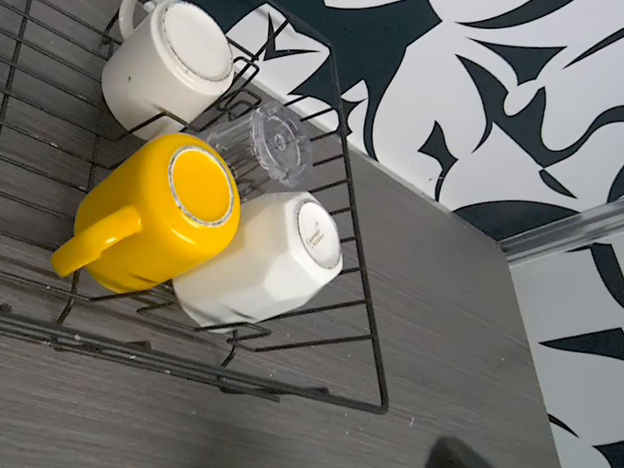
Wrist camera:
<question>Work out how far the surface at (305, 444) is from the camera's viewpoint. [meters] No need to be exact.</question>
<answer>Roughly 0.51 meters from the viewpoint.</answer>
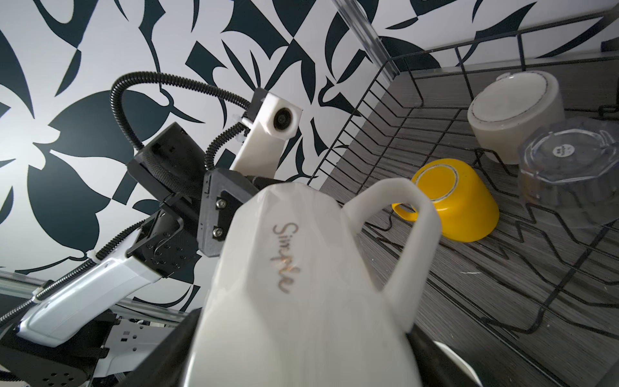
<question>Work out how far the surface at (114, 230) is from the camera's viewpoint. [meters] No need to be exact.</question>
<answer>Roughly 0.56 meters from the viewpoint.</answer>
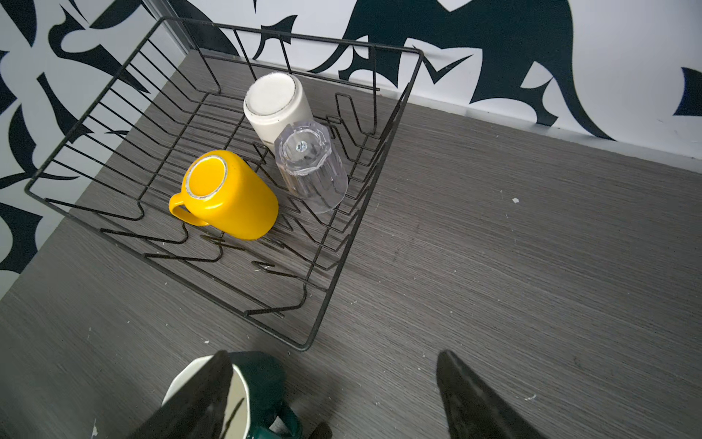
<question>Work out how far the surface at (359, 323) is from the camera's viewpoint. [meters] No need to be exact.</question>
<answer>Roughly 0.31 meters from the viewpoint.</answer>
